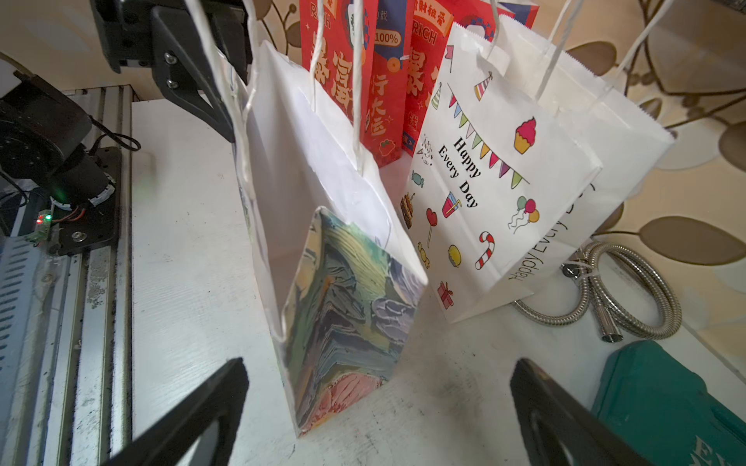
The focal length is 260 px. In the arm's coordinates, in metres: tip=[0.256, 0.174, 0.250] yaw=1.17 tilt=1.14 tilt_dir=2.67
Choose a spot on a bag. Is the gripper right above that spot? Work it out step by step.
Bag: pixel (501, 169)
Going straight down, the gripper lands at: (348, 424)
Offset right in the image ≈ 0.106 m
Offset up in the image ≈ 0.157 m
Image right, in the arm's axes = (cos(yaw), sin(yaw)) = (cos(1.17), sin(1.17)) = (0.390, 0.921)
Image up, in the arm's axes = (-sin(yaw), cos(yaw)) = (-0.921, 0.390)
Move = offset right × image right + offset up × image up = 0.106 × (0.390, 0.921) + 0.157 × (-0.921, 0.390) = (-0.103, 0.159) m
Target = tip + move = (0.256, 0.174) + (-0.103, 0.159) = (0.153, 0.333) m
Length of the move = √((-0.103)² + 0.159²) = 0.189 m
Lined up (within 0.02 m)? 0.189 ≥ 0.02, so no
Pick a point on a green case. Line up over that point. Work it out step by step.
Green case: pixel (656, 406)
Going straight down, the gripper lands at: (348, 424)
Offset right in the image ≈ 0.321 m
Offset up in the image ≈ 0.016 m
Image right, in the arm's axes = (cos(yaw), sin(yaw)) = (cos(1.17), sin(1.17)) = (0.390, 0.921)
Image up, in the arm's axes = (-sin(yaw), cos(yaw)) = (-0.921, 0.390)
Move = offset right × image right + offset up × image up = 0.321 × (0.390, 0.921) + 0.016 × (-0.921, 0.390) = (0.110, 0.302) m
Target = tip + move = (0.256, 0.174) + (0.110, 0.302) = (0.366, 0.476) m
Length of the move = √(0.110² + 0.302²) = 0.321 m
Lined up already (within 0.02 m)? 0.321 ≥ 0.02, so no
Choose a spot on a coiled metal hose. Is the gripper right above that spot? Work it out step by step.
Coiled metal hose: pixel (612, 314)
Going straight down, the gripper lands at: (348, 424)
Offset right in the image ≈ 0.373 m
Offset up in the image ≈ 0.128 m
Image right, in the arm's axes = (cos(yaw), sin(yaw)) = (cos(1.17), sin(1.17)) = (0.390, 0.921)
Image up, in the arm's axes = (-sin(yaw), cos(yaw)) = (-0.921, 0.390)
Move = offset right × image right + offset up × image up = 0.373 × (0.390, 0.921) + 0.128 × (-0.921, 0.390) = (0.028, 0.393) m
Target = tip + move = (0.256, 0.174) + (0.028, 0.393) = (0.284, 0.567) m
Length of the move = √(0.028² + 0.393²) = 0.394 m
Lined up (within 0.02 m)? 0.394 ≥ 0.02, so no
